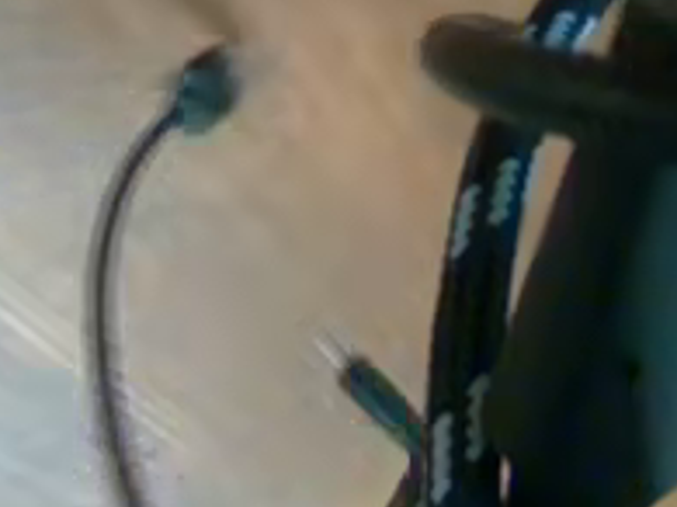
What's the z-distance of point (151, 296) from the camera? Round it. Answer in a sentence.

From the look of it, point (151, 296) is 31 centimetres from the camera.

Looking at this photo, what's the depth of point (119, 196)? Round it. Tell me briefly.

Point (119, 196) appears at a camera distance of 28 centimetres.

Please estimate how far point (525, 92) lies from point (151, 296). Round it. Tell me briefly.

From point (525, 92) to point (151, 296) it is 24 centimetres.

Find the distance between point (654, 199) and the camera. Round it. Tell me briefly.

Point (654, 199) sits 7 centimetres from the camera.

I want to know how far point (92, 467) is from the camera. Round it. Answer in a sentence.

From where the picture was taken, point (92, 467) is about 33 centimetres away.

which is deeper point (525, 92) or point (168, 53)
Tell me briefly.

For point (525, 92) versus point (168, 53), the deeper object is point (168, 53).

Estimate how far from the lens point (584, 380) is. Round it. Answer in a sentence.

From where the picture was taken, point (584, 380) is about 8 centimetres away.

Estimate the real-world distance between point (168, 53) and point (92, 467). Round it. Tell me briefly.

The distance separating point (168, 53) and point (92, 467) is roughly 13 centimetres.

